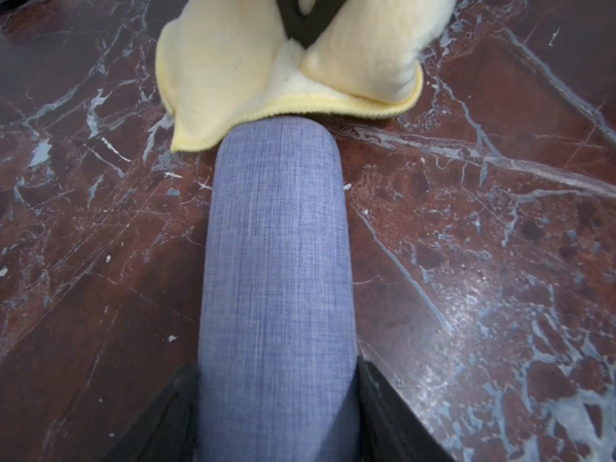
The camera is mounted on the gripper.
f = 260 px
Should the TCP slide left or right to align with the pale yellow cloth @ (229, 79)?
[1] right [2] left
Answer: 2
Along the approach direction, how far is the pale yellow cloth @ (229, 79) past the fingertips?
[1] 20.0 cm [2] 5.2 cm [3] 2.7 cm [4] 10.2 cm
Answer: 4
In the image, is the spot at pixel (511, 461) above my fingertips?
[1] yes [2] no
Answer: 2
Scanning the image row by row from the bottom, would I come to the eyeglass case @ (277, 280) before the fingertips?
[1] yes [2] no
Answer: 2
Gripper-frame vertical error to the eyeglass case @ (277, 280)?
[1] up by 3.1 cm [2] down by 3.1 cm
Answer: 1
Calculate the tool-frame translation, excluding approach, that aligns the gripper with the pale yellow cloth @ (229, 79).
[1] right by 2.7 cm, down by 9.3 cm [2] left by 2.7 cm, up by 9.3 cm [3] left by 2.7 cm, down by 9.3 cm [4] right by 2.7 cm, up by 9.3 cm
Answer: 2
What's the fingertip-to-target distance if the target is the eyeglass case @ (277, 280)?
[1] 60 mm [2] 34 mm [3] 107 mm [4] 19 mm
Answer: 2
